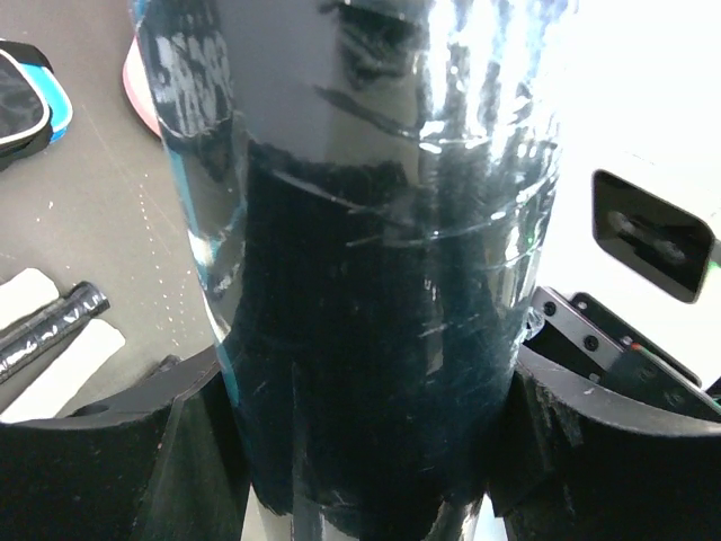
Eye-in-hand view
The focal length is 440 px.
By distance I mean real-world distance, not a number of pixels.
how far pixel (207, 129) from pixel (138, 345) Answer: About 37.7 centimeters
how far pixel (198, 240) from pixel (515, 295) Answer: About 5.5 centimeters
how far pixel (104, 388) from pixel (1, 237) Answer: About 14.5 centimeters
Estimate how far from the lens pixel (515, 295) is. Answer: About 7.6 centimeters
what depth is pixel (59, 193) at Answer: About 39.2 centimeters
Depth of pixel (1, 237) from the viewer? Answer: About 34.7 centimeters
